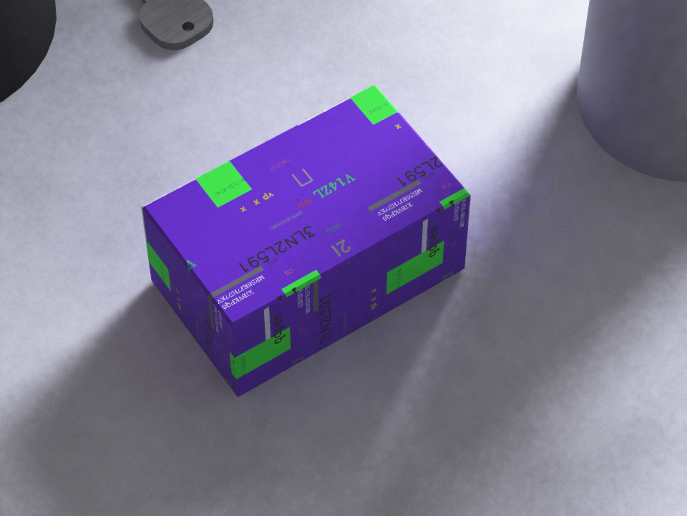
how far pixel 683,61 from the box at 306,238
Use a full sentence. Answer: From pixel 683,61 to the box at 306,238 it is 12.1 centimetres.
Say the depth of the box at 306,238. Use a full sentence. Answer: The depth of the box at 306,238 is 58.1 centimetres.
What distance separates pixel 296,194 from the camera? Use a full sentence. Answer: The picture puts pixel 296,194 at a depth of 59.0 centimetres.
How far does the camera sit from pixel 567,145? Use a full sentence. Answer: Measured from the camera, pixel 567,145 is 64.9 centimetres away.
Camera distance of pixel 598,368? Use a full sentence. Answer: The camera is separated from pixel 598,368 by 60.3 centimetres.
